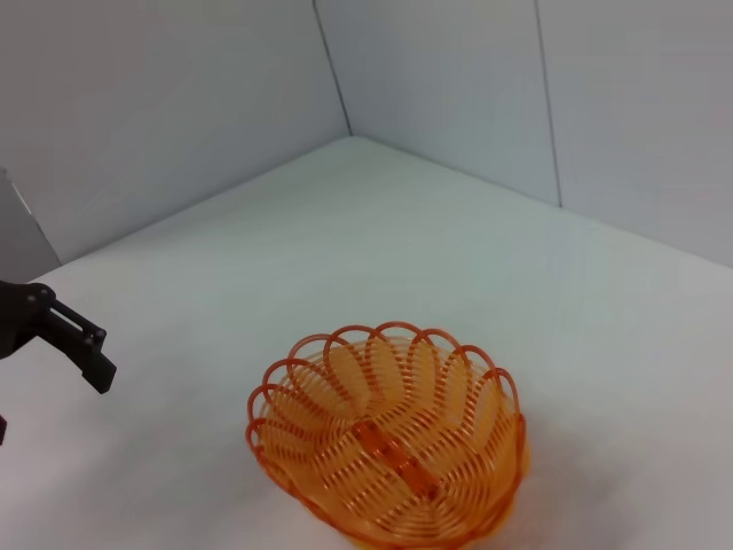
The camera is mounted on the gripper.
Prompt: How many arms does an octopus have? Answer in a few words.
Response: It has eight arms.

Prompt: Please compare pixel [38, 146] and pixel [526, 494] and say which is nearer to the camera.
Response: pixel [526, 494]

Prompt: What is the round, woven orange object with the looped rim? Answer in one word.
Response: Basket

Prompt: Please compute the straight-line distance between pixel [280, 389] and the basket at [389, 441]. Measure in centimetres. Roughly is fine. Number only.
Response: 8

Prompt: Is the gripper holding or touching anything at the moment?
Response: No, the gripper isn't holding or touching anything.

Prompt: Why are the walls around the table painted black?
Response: They aren't black; they're pale.

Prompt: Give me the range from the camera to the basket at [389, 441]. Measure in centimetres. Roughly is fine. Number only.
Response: 41

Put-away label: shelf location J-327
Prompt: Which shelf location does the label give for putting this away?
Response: The label gives shelf location J-327.

